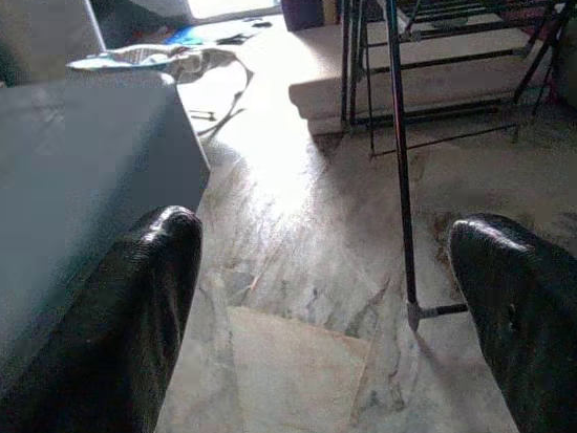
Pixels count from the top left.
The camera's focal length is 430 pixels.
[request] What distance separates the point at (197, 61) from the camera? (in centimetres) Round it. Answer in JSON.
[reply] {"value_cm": 144}
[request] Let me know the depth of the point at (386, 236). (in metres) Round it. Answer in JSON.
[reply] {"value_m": 1.04}
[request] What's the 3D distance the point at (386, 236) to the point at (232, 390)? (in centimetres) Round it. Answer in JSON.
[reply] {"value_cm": 50}
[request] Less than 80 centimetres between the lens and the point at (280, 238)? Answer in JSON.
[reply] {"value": false}
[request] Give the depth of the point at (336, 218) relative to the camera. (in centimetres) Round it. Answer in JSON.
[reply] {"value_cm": 112}
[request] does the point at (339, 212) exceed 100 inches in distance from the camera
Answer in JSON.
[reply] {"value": false}
